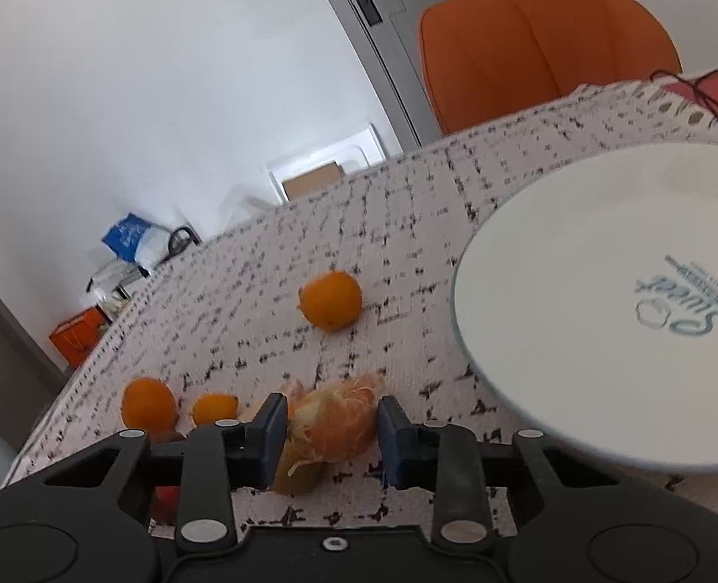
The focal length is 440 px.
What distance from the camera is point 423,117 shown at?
1577mm

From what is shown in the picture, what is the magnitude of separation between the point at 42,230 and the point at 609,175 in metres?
2.502

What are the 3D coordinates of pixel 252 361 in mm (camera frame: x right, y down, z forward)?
(-71, 46, 286)

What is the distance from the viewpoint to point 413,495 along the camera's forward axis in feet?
0.525

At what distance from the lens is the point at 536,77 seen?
0.640 meters

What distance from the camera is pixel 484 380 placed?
143 mm

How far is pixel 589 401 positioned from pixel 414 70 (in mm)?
1598

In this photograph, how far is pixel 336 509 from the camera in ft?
0.549

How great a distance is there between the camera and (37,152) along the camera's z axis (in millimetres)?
1668

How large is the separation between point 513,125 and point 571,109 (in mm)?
66

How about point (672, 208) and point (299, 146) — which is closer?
point (672, 208)

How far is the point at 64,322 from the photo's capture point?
219.2cm

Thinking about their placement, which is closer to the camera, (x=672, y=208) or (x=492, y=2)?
(x=672, y=208)

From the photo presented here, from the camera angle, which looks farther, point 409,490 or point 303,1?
point 303,1

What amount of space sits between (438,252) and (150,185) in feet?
6.078

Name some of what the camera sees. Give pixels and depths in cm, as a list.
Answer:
- peeled orange (343, 428): 12.6 cm
- white plate (618, 315): 17.6 cm

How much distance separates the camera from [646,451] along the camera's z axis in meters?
0.095

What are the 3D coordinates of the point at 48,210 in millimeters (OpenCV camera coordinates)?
(-1593, -430, 1844)
